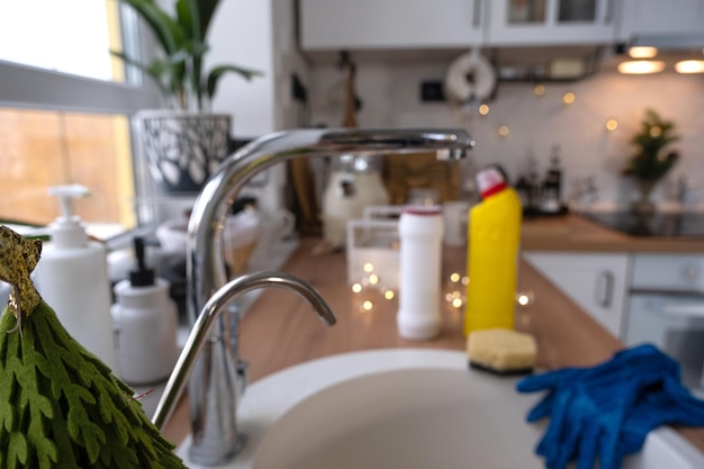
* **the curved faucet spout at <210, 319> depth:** 0.511 m
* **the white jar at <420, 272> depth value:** 0.899 m
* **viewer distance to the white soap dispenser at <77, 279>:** 0.606 m
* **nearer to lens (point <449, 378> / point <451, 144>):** point <451, 144>
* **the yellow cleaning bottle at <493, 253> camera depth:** 0.865 m
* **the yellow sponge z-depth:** 0.793 m
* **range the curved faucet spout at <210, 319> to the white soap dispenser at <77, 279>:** 0.189 m
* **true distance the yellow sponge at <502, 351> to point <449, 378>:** 0.085 m
